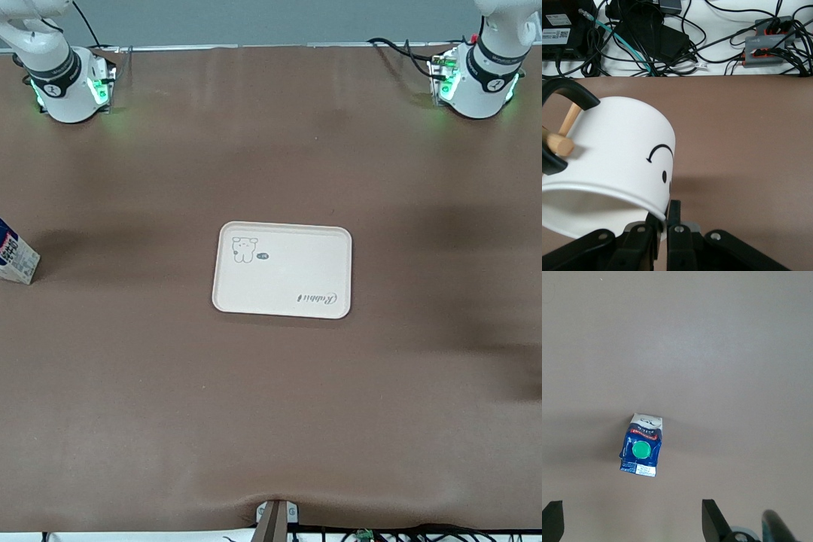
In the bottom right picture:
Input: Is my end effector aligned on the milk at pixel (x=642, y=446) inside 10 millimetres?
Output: No
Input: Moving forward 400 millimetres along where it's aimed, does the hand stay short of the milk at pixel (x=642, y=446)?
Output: No
